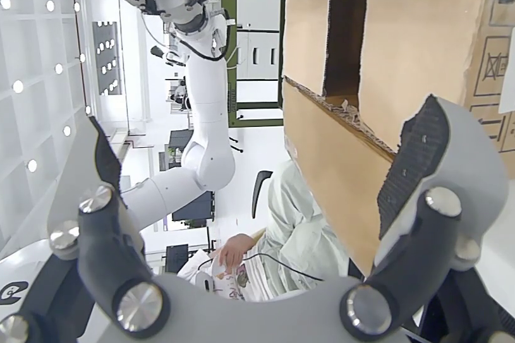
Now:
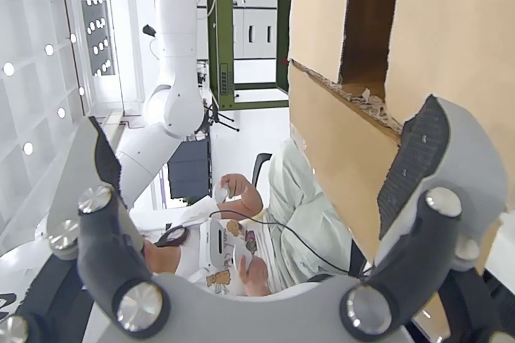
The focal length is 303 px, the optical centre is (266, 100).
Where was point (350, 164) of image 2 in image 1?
[331, 166]
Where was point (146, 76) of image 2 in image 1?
[152, 96]
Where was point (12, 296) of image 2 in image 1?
[24, 285]
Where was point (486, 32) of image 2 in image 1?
[423, 48]
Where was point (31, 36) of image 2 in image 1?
[41, 55]
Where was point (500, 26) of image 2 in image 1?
[431, 43]
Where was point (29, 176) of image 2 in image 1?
[31, 193]
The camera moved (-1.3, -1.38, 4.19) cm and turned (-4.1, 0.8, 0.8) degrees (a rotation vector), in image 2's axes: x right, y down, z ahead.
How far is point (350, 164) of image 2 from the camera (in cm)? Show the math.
Match in image 1: (331, 166)
Lens distortion: small
Without the rotation = (331, 166) rotated by (4.1, -0.8, -0.8) degrees = (327, 143)
Shift in x = 327 - 350 = -23 px
Pixels from centre = 327 - 266 = 61 px
Depth = (focal length × move right - pixels from centre × move ahead) / shift = (303 × (-1.3) - 61 × 4.19) / (-23) = (-393.9 - 255.59) / (-23) = -649.49 / (-23) = 28.2 cm
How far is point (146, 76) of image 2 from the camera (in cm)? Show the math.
Match in image 1: (152, 96)
Lens distortion: small
Without the rotation = (152, 96) rotated by (4.1, -0.8, -0.8) degrees = (147, 76)
Shift in x = 147 - 146 = 1 px, too small to triangulate
Estimated depth ≈ 658.3 cm
